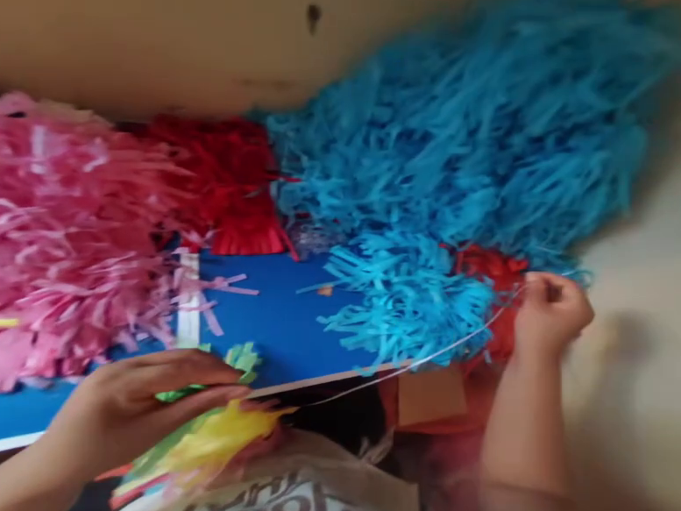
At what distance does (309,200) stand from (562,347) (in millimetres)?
422

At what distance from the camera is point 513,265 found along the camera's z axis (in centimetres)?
44.9

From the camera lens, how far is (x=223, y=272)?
41.2 cm

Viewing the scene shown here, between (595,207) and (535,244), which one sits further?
(535,244)

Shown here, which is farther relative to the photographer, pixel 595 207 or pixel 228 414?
pixel 595 207

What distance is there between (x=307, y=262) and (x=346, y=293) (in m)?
0.089

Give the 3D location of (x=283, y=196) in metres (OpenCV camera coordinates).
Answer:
(-0.084, -0.118, 0.444)

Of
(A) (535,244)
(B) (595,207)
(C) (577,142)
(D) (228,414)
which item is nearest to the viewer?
(D) (228,414)

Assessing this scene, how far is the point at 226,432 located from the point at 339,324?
0.193 metres

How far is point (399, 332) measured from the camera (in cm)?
38.3

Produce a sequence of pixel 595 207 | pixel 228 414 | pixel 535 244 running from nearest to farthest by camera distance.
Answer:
pixel 228 414
pixel 595 207
pixel 535 244

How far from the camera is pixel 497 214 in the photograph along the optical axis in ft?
1.336

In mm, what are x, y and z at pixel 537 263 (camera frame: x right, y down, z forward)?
(342, 17, 444)

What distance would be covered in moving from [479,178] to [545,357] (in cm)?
30.5

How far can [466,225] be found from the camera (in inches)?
15.72

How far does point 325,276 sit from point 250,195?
19.3 centimetres

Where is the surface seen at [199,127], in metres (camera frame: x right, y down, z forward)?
(-0.227, -0.277, 0.510)

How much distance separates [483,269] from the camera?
0.462 meters

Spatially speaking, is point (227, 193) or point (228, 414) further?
point (227, 193)

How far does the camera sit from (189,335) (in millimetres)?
355

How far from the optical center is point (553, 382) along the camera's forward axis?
0.888ft

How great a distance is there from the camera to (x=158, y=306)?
0.360 metres

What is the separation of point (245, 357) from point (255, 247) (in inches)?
8.06
